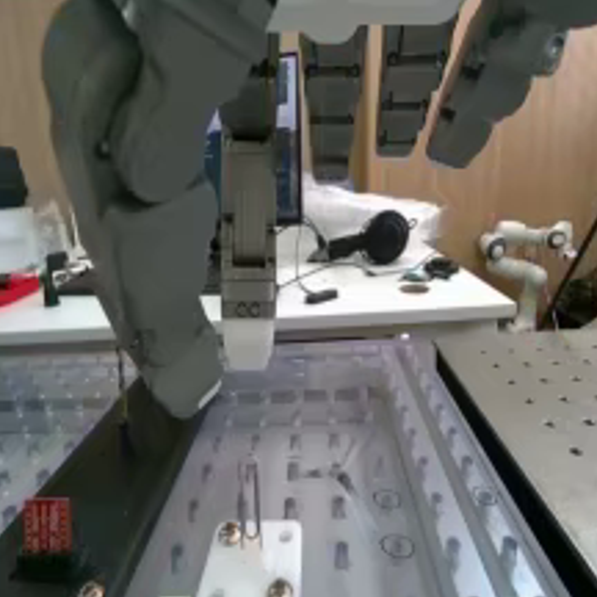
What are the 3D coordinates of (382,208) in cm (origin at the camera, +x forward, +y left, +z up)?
(104.7, -23.4, 18.8)

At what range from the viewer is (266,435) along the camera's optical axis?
24.8 centimetres

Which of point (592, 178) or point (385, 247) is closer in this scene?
point (385, 247)

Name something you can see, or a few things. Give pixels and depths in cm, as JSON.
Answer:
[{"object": "paper clip", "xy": [241, 493], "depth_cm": 20.1}, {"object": "white plate", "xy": [252, 567], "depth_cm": 15.5}]

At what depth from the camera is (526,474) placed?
0.663 ft

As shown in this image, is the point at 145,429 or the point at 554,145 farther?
the point at 554,145

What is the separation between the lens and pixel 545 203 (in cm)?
254.3

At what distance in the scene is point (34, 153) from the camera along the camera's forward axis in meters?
2.548

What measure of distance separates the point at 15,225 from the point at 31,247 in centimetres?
7.5

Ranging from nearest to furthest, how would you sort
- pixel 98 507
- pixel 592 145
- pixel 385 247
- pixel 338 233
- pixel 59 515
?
pixel 59 515 < pixel 98 507 < pixel 385 247 < pixel 338 233 < pixel 592 145

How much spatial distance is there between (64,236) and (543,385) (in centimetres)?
125.6

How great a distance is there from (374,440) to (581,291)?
2968mm

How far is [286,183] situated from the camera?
96.2 cm

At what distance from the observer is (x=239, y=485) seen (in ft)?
0.684

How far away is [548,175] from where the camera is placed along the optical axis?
250.9 cm

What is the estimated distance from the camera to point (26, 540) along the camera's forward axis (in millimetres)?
163

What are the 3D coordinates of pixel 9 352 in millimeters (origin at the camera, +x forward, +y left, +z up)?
(699, 527, -74)

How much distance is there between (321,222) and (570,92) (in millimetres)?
2339
